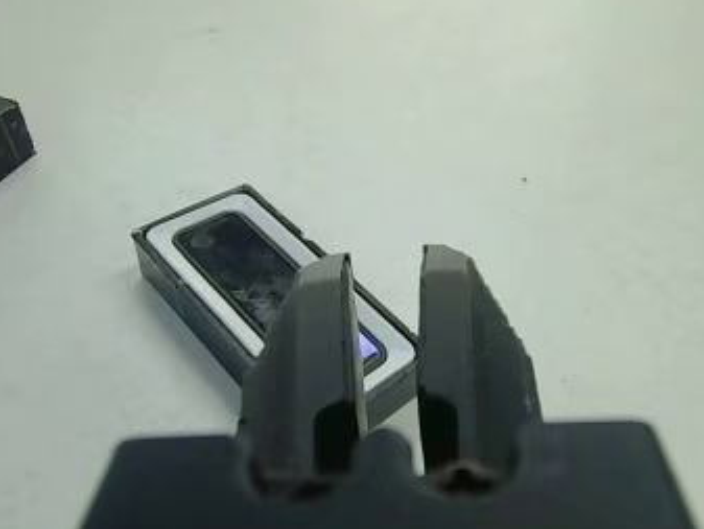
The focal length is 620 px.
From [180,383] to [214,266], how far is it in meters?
0.041

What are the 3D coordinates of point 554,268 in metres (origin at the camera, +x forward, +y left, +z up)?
(0.258, -0.086, -0.002)

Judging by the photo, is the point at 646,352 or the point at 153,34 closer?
the point at 646,352

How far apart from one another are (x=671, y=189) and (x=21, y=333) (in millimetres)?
292

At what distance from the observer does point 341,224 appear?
0.269 m

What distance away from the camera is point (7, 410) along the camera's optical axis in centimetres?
19.8

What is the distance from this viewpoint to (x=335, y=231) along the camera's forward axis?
0.265m

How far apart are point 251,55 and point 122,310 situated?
0.644 ft

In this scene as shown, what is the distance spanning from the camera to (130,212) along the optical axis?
267 millimetres

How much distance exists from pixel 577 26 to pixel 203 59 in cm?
25.4

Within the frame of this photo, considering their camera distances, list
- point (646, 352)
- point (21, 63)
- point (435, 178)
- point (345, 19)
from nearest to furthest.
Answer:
point (646, 352) → point (435, 178) → point (21, 63) → point (345, 19)

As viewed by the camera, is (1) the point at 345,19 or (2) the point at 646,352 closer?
(2) the point at 646,352

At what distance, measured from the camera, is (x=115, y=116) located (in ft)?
1.034

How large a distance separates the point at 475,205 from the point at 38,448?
195mm

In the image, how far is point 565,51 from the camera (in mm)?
402

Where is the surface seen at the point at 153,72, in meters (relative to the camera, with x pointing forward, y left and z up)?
(0.346, 0.106, 0.103)

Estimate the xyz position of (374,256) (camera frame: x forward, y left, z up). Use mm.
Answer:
(257, -10, 3)

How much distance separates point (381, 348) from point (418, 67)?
230mm

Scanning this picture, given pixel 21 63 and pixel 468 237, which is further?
pixel 21 63

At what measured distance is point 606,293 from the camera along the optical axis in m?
0.249

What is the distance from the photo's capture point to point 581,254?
0.264 m

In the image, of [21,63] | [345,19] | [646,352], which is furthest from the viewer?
[345,19]

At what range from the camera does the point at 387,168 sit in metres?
0.300
